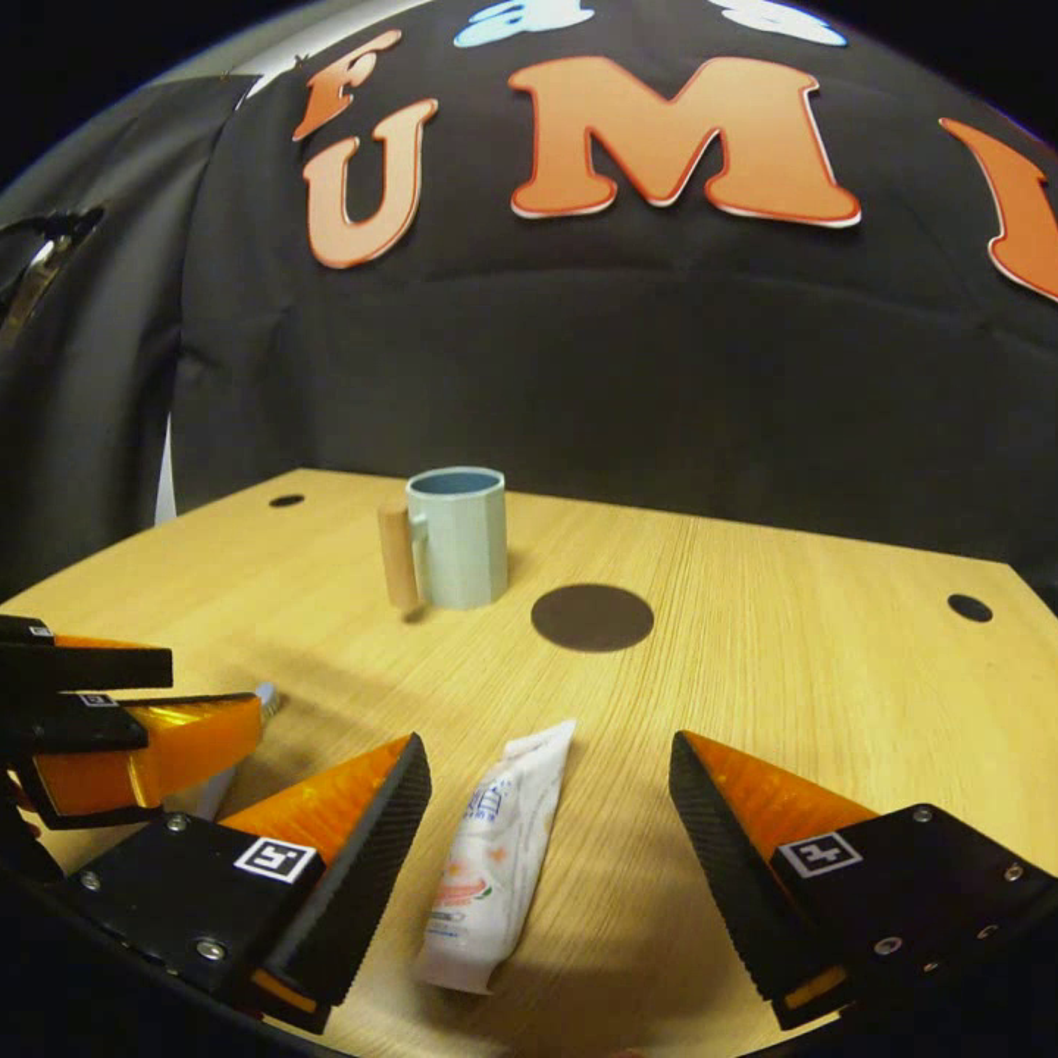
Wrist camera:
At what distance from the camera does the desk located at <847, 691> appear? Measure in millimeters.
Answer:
260 millimeters.
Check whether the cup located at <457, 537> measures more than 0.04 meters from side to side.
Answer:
Yes
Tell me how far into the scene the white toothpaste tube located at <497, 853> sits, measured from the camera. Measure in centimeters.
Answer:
It's 15.8 centimeters away.
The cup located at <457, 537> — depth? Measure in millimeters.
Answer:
It's roughly 338 millimeters from the lens.
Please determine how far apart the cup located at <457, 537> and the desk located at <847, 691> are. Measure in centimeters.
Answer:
Looks like 30.8 centimeters.
